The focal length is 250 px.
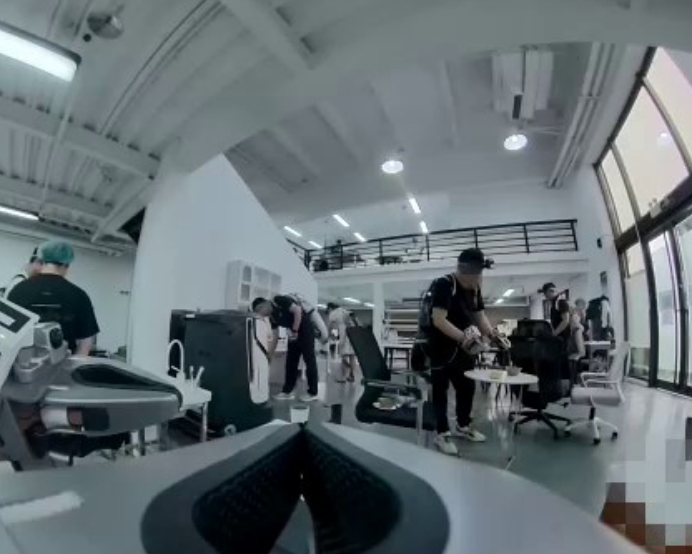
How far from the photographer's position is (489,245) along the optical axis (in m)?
5.60

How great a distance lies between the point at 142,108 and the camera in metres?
1.41

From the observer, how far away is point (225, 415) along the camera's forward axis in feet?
5.41

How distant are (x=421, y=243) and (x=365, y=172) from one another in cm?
241.0

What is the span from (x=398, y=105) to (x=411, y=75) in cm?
74.1

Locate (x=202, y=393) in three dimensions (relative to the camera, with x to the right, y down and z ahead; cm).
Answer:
(-88.8, 72.6, 131.0)

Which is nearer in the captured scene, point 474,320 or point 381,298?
point 474,320

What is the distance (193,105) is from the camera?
1.52 meters

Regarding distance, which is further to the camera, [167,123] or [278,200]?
[278,200]

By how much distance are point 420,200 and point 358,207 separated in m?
1.68

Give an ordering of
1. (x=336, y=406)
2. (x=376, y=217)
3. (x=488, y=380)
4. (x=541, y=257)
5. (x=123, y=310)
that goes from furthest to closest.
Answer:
(x=376, y=217) > (x=541, y=257) > (x=123, y=310) > (x=488, y=380) > (x=336, y=406)

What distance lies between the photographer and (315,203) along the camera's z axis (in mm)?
7363

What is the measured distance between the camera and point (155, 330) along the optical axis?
166.0cm

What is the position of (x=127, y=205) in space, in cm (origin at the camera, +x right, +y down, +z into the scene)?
(-261.4, -94.8, 236.1)

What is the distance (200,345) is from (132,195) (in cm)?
200.7

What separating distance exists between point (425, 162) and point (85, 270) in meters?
7.67

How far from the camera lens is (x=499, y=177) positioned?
5.39 metres

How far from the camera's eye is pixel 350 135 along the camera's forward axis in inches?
220.83

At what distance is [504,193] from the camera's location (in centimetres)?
551.7

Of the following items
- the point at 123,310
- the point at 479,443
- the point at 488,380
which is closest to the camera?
the point at 488,380

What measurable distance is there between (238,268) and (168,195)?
163.1 centimetres

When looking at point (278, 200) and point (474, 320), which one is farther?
point (278, 200)

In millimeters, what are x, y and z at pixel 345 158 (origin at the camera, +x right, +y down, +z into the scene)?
(31, -3088, 6376)
